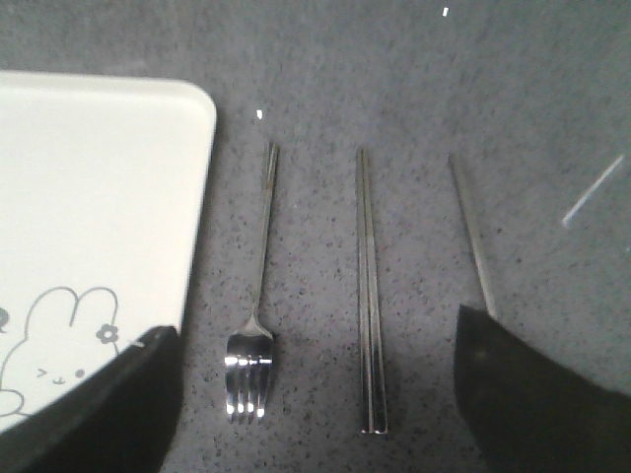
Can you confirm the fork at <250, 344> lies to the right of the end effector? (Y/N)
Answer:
N
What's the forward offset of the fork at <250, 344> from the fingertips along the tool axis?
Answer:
13 cm
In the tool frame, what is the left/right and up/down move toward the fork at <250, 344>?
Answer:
4 cm left and 8 cm down
